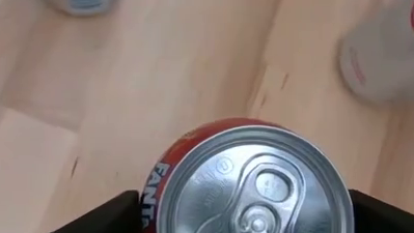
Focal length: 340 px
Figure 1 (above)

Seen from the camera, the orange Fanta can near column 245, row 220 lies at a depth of 85 millimetres.
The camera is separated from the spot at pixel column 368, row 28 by 218 millimetres.
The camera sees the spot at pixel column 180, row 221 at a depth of 84 millimetres.
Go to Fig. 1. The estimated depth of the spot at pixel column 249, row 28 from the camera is 233 millimetres.
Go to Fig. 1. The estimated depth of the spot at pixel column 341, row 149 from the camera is 239 millimetres.
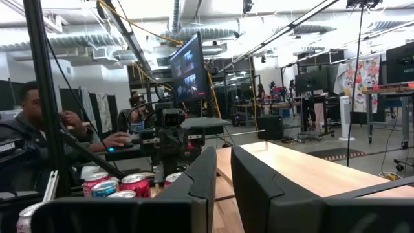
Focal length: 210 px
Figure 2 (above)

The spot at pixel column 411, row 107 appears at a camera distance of 2895 millimetres.
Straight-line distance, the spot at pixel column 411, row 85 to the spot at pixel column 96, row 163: 3132 millimetres.
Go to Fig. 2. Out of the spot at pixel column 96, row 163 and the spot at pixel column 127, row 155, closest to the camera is the spot at pixel column 96, row 163.
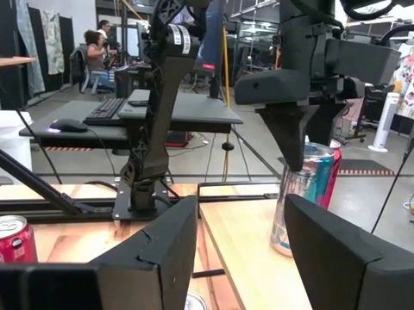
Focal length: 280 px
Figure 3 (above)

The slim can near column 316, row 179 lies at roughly 310 millimetres from the camera.
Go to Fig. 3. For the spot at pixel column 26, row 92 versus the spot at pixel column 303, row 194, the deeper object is the spot at pixel column 26, row 92.
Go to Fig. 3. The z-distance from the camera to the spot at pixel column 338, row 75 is 292 millimetres.
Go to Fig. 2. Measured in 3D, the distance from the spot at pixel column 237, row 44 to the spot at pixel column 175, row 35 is 1663 millimetres.
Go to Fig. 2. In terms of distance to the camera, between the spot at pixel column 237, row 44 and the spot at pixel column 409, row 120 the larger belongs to the spot at pixel column 237, row 44.
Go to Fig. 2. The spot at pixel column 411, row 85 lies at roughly 2299 millimetres from the camera.
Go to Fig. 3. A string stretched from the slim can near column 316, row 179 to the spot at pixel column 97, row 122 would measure 936 millimetres.
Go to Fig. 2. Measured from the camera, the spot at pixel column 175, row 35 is 4363 millimetres away.
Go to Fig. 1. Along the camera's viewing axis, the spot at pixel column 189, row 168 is 87 millimetres out.
